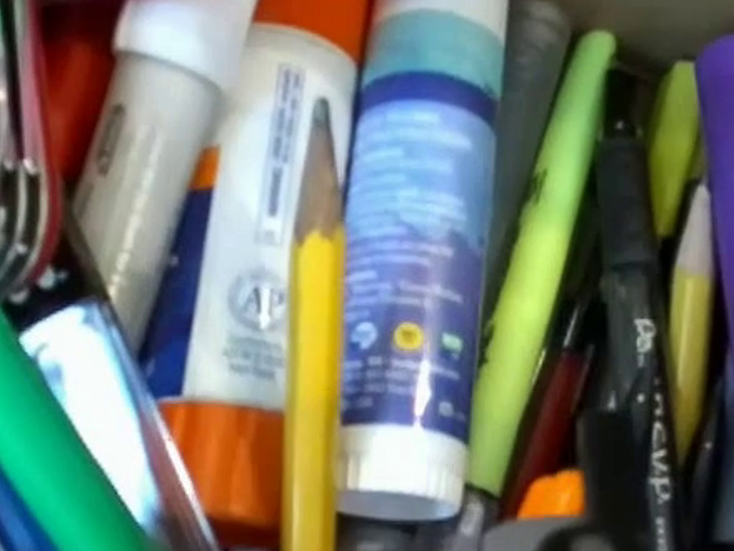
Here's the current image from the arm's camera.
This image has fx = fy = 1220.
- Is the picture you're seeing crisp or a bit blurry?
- It's a bit blurry, with the fine print too soft to read clearly.
- So how far away from us is the point at 336,321 in this picture?
- 0.166 metres.
- Guess how far the point at 569,211 is from the lens.
- 0.215 metres.
- What's the camera's distance to the point at 427,67?
- 0.200 metres.
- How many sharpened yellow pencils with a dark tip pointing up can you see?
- Just one
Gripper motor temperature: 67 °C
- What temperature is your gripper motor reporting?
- My gripper motor is reporting 67 °C.
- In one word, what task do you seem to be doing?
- Unclear
- Give the depth of the orange-capped stick at 266,202 relative to the camera.
- 0.188 metres.
